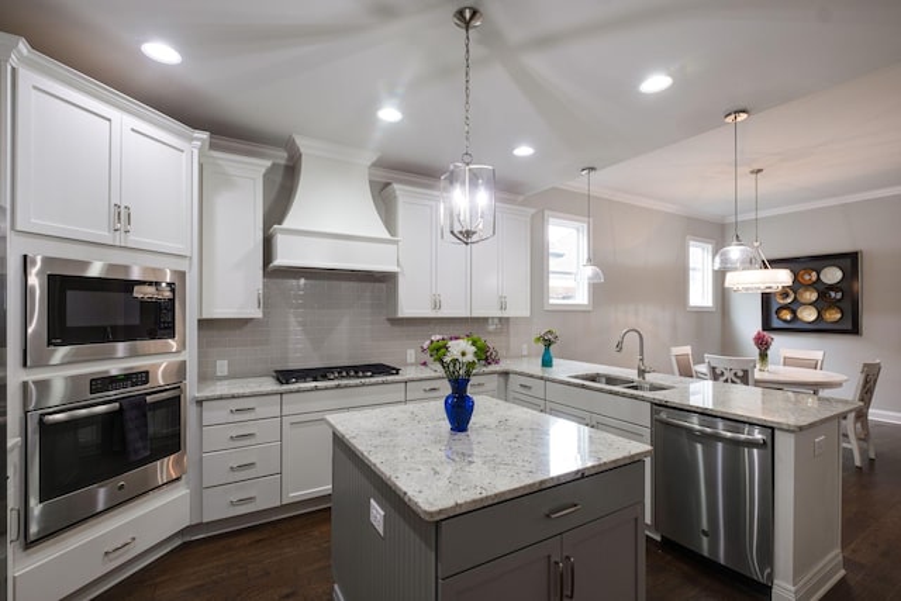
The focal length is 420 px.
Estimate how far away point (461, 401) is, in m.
1.772
